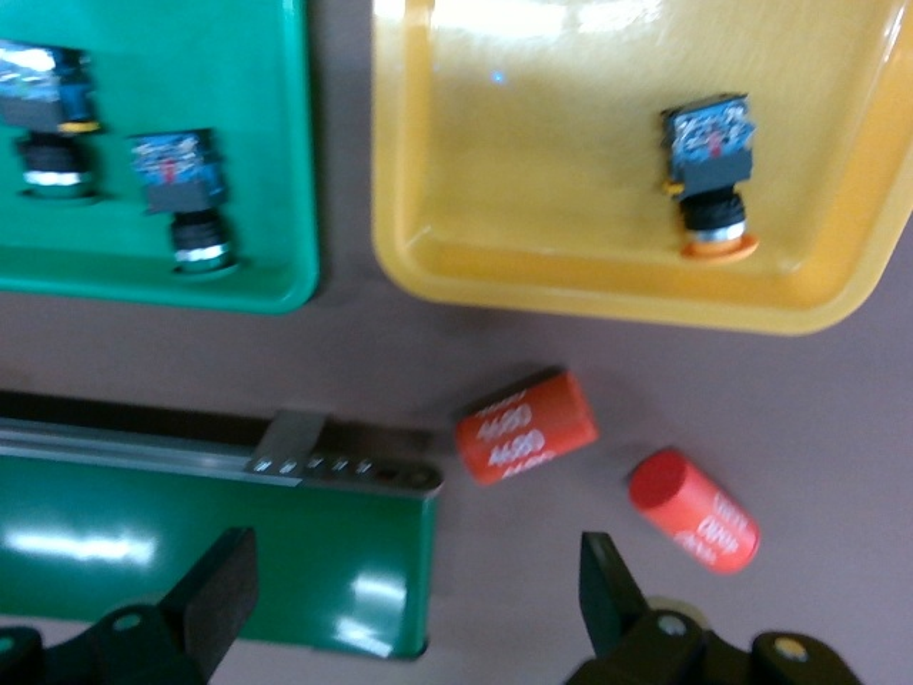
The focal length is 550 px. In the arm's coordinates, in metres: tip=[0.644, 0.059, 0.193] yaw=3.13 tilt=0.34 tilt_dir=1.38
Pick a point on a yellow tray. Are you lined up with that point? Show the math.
Yellow tray: at (521, 160)
Going straight down, the gripper lands at: (458, 305)
Error right in the picture ≈ 0.035 m
Error up in the picture ≈ 0.086 m
Picture right, in the arm's axes = (cos(yaw), sin(yaw)) = (cos(3.13), sin(3.13)) = (-1.000, 0.012)
Picture up, in the arm's axes = (-sin(yaw), cos(yaw)) = (-0.012, -1.000)
Move = error right · picture right + error up · picture up = 0.035 · (-1.000, 0.012) + 0.086 · (-0.012, -1.000) = (-0.036, -0.086) m
New position = tip + move = (0.644, 0.059) + (-0.036, -0.086) = (0.608, -0.027) m
Distance to move = √((-0.036)² + (-0.086)²) = 0.093 m
Lined up (within 0.02 m)? 0.093 ≥ 0.02, so no
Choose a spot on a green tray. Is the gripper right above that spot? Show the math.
Green tray: at (179, 64)
Going straight down, the gripper lands at: (458, 305)
Error right in the picture ≈ -0.144 m
Error up in the picture ≈ 0.133 m
Picture right, in the arm's axes = (cos(yaw), sin(yaw)) = (cos(3.13), sin(3.13)) = (-1.000, 0.012)
Picture up, in the arm's axes = (-sin(yaw), cos(yaw)) = (-0.012, -1.000)
Move = error right · picture right + error up · picture up = -0.144 · (-1.000, 0.012) + 0.133 · (-0.012, -1.000) = (0.142, -0.135) m
New position = tip + move = (0.644, 0.059) + (0.142, -0.135) = (0.786, -0.076) m
Distance to move = √(0.142² + (-0.135)²) = 0.196 m
Lined up (within 0.02 m)? 0.196 ≥ 0.02, so no
